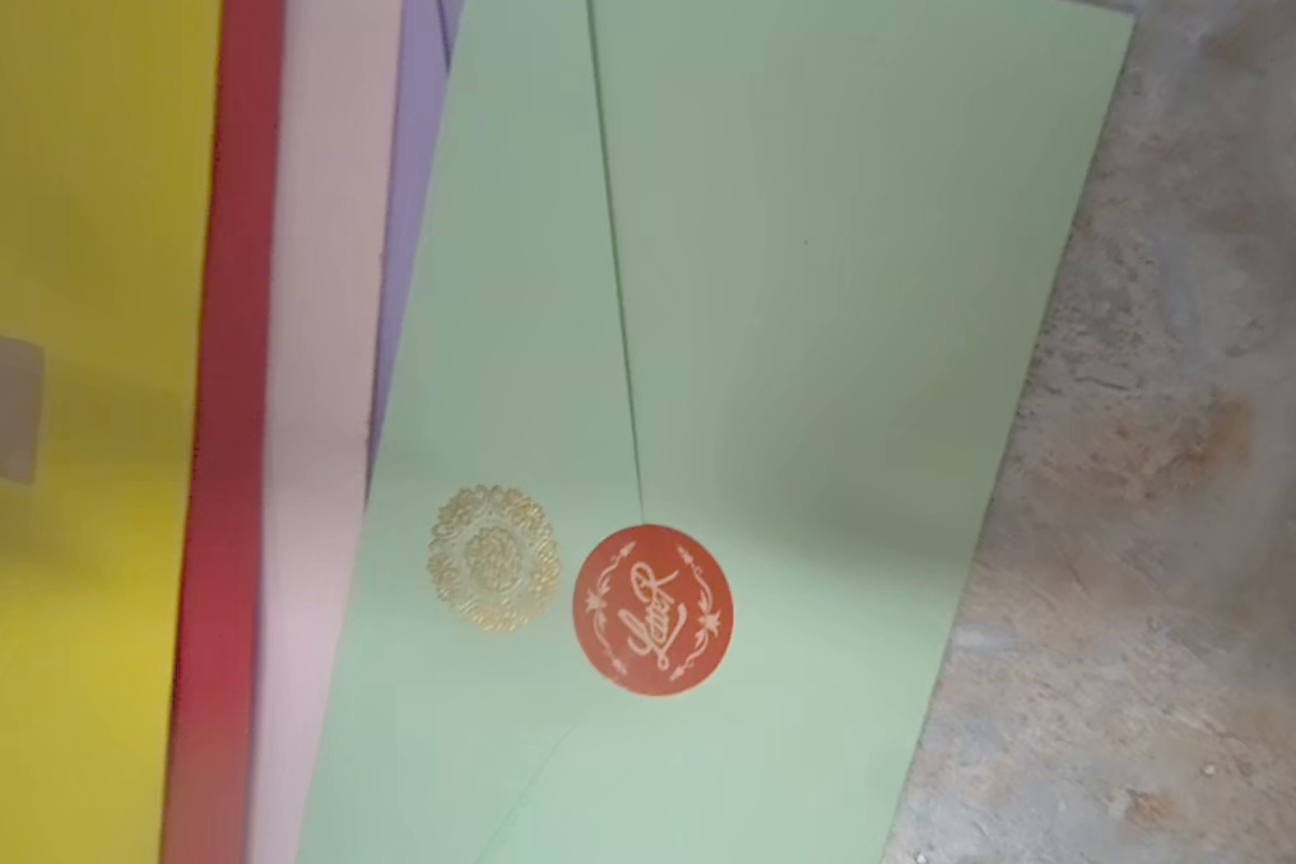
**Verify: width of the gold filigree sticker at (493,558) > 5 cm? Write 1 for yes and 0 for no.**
0

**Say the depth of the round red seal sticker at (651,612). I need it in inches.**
Maybe 6.5 in.

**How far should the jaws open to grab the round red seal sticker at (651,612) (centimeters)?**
3.1 cm wide.

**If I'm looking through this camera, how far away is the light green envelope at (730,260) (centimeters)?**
About 15.5 cm.

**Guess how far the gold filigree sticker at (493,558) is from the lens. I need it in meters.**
It's roughly 0.169 m from the lens.

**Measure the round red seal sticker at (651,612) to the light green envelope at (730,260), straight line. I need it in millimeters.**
About 64 mm.

